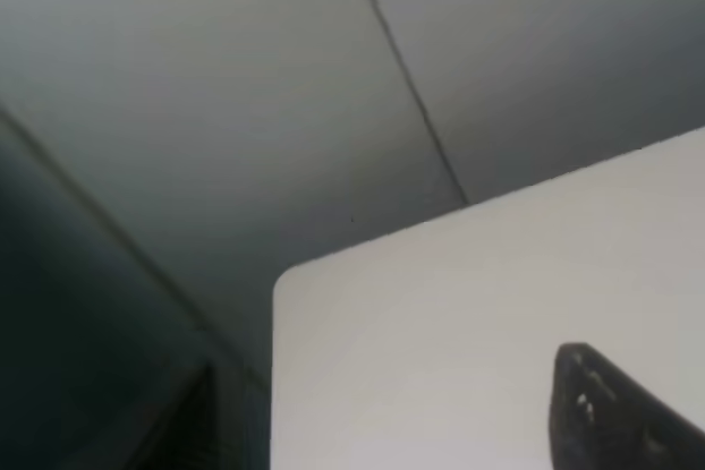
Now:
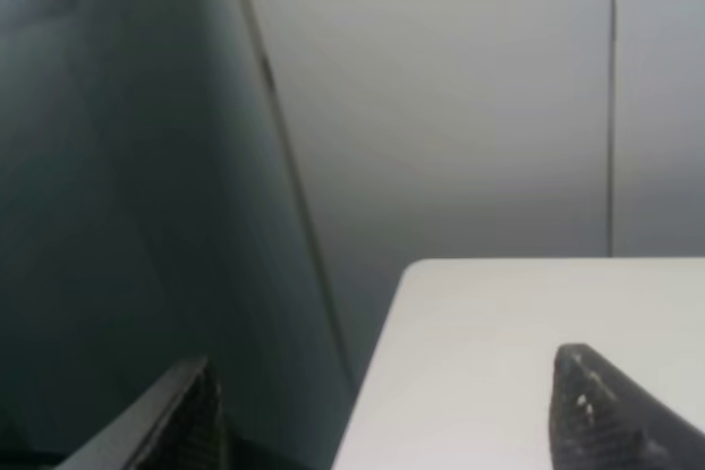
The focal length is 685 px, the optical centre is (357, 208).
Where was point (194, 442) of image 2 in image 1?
on the gripper
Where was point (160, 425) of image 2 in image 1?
on the gripper
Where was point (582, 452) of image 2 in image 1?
on the gripper
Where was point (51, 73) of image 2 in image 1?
out of view
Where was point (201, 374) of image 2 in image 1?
on the gripper
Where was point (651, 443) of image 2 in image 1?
on the gripper
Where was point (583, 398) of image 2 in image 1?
on the gripper
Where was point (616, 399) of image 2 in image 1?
on the gripper
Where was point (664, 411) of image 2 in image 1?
on the gripper
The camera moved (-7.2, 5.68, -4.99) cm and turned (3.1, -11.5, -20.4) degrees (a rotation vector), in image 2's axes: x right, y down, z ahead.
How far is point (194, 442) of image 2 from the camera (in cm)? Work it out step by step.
Match in image 1: it moves with the camera, so can't triangulate
Depth by eye ≈ 10.5 cm
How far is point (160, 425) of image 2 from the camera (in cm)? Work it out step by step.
Match in image 1: it moves with the camera, so can't triangulate
Depth by eye ≈ 9.4 cm
